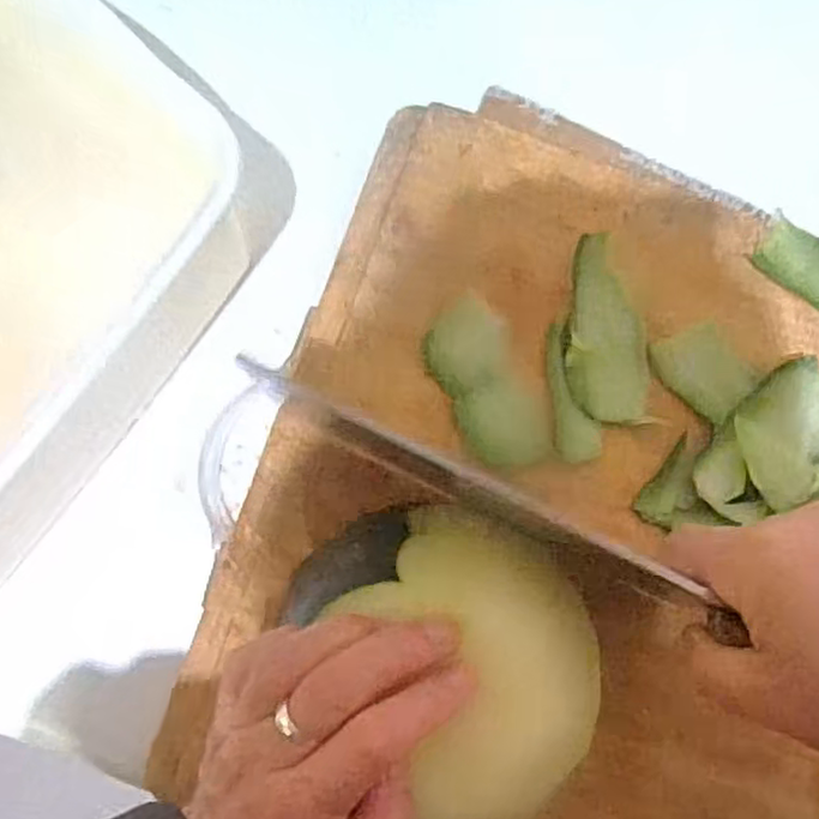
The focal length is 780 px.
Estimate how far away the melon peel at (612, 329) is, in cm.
34.8
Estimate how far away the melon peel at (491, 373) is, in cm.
34.2
